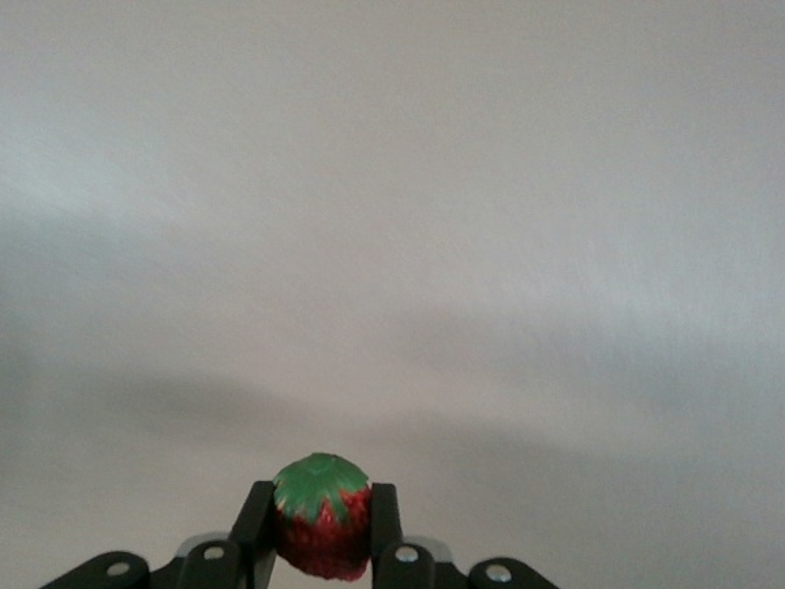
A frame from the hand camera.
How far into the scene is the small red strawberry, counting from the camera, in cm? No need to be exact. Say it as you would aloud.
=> fourteen centimetres
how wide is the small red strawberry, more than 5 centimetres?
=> no
